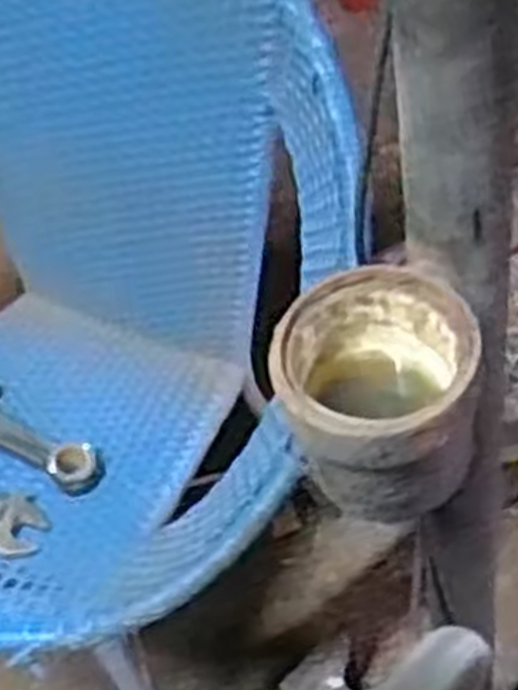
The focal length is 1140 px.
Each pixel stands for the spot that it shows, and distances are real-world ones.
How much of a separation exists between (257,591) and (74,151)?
679mm

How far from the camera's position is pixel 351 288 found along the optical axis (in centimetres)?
65.0

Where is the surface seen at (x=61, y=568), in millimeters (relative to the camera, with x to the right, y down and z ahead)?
(-202, 230, 1170)

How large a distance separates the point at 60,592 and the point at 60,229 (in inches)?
16.37

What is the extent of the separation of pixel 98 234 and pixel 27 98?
0.16 metres

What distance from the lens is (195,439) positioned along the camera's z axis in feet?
4.09

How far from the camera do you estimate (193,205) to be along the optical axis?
1.25m

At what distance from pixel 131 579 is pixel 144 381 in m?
0.25

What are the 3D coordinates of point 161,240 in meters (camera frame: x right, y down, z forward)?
(-0.105, -0.111, 1.271)

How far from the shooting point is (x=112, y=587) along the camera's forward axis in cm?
112.2

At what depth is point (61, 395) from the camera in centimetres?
129.3

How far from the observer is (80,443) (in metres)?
1.26

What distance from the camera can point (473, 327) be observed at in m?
0.60

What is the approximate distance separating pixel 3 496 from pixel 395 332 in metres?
0.70

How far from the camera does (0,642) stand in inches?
44.23

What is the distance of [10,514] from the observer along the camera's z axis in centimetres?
123.3

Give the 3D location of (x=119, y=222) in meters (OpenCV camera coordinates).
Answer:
(-0.151, -0.132, 1.292)
